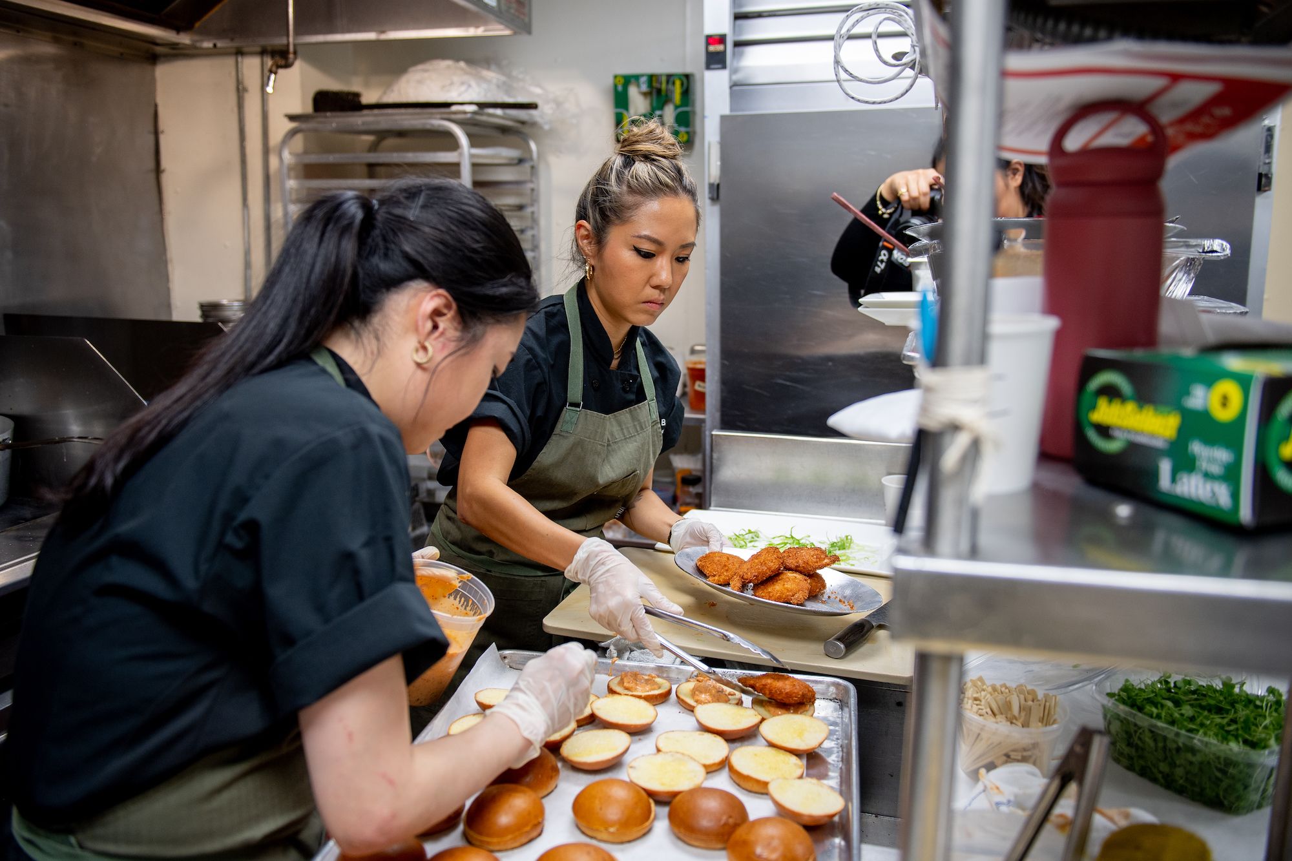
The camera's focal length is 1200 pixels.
Q1. The plastic deli container @ (x=1187, y=757) and the metal tongs @ (x=700, y=663): distance, in cm?
A1. 62

Q2. With the red water jug @ (x=1101, y=255) as zero, what's the depth of the oval metal plate @ (x=818, y=604), in cm?
A2. 93

Q3. Looking from the camera, how much further away is the plastic deli container @ (x=1187, y=757) than pixel (x=1176, y=373), in cm?
A3. 42

Q4. Camera-to-metal tongs @ (x=700, y=663) range, in cm?
A4. 160

Q5. Depth of pixel (x=617, y=281) from the viewer, in cm?
A5. 207

